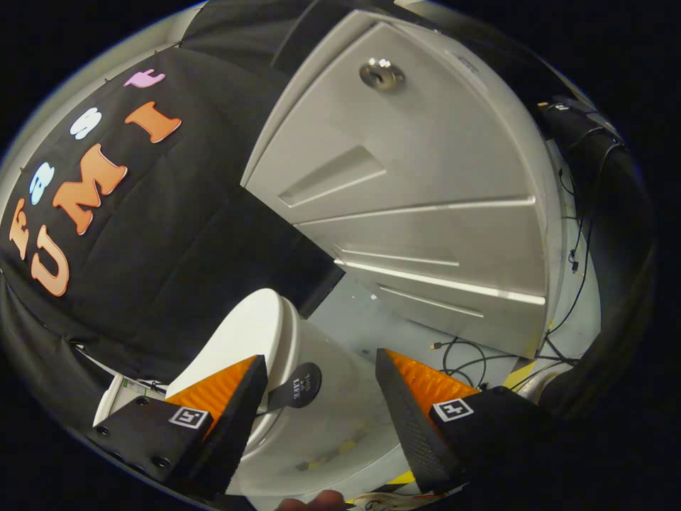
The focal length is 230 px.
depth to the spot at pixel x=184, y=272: 81.7 centimetres.
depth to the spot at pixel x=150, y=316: 76.6 centimetres.
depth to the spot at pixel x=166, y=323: 81.5 centimetres.
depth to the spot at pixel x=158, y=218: 70.7 centimetres.
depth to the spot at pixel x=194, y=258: 83.0 centimetres.
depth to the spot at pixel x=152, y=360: 81.8 centimetres.
